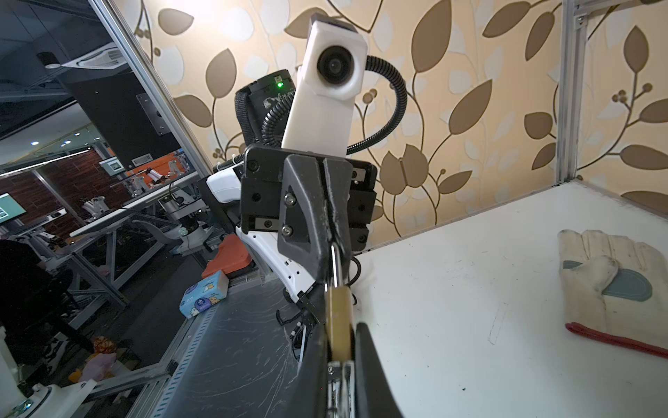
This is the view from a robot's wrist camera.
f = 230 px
[request] Length of the straight line joining pixel column 448, row 225 and pixel column 289, row 211 (mm)? Roughly is fine.
[reply] Roughly 677 millimetres
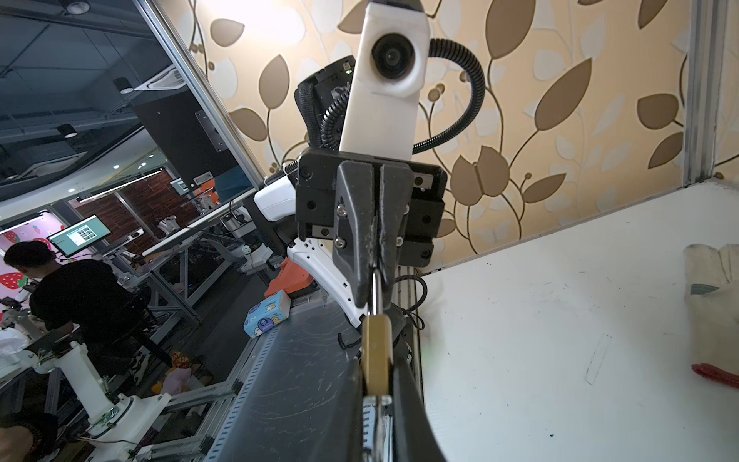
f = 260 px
[request] Length of the straight line joining pixel column 488, row 310 and pixel column 497, row 60 (mm)? Roughly is fine.
[reply] Roughly 517 millimetres
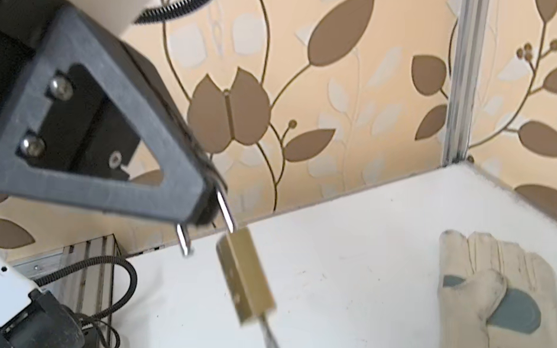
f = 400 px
[request] Length of the straight line joining pixel column 18, row 117 and pixel column 138, row 262 (mm)? Roughly is fine.
[reply] Roughly 586 millimetres
